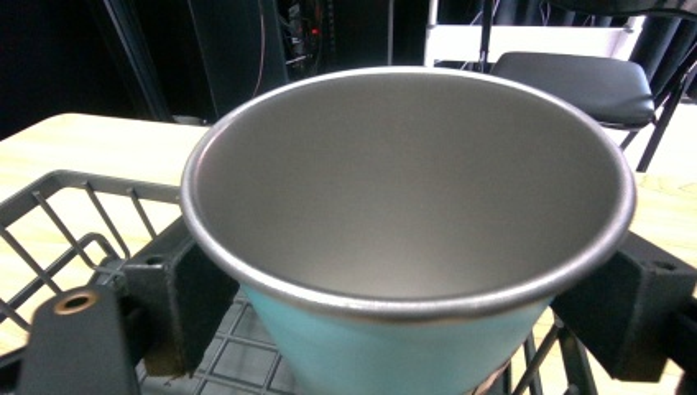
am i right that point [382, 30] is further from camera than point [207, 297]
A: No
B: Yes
B: Yes
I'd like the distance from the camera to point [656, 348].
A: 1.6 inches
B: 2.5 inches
B: 2.5 inches
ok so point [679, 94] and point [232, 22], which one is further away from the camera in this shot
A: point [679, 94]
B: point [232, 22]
B: point [232, 22]
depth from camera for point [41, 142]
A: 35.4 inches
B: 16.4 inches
B: 16.4 inches
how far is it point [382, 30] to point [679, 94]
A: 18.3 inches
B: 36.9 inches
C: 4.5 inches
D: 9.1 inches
B: 36.9 inches
